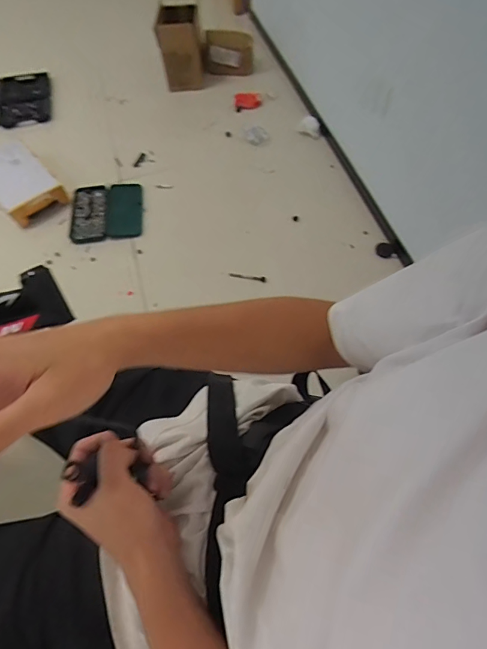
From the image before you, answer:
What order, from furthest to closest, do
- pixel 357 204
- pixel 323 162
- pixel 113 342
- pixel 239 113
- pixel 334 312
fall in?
pixel 239 113
pixel 323 162
pixel 357 204
pixel 334 312
pixel 113 342

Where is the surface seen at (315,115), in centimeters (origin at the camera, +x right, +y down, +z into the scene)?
(26.9, -78.4, 156.6)

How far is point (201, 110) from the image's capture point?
1639 millimetres

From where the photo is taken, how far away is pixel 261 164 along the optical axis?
1.53 m

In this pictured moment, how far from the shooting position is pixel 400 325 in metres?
0.32

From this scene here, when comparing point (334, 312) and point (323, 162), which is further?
point (323, 162)

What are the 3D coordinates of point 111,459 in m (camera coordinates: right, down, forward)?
(-0.102, 0.105, 0.323)

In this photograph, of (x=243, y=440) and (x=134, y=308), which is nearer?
(x=243, y=440)

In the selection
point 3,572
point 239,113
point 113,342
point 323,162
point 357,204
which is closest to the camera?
point 113,342

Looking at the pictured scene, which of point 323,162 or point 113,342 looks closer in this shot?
point 113,342

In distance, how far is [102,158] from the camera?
157.6cm

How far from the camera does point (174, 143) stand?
5.168 ft

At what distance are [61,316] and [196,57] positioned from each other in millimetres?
1295

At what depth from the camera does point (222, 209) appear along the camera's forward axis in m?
1.47

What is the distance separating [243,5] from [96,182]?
111.2 centimetres

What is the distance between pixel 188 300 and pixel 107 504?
0.99m

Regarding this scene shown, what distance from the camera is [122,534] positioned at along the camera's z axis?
0.31 m

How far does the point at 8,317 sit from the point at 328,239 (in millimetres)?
960

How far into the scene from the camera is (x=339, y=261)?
1.38 metres

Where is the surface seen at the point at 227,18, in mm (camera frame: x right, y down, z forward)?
(-80, -1532, 2093)

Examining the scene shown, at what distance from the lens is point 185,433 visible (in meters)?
0.41

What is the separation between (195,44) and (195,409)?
5.183 ft

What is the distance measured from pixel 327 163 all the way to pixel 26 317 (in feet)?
3.71
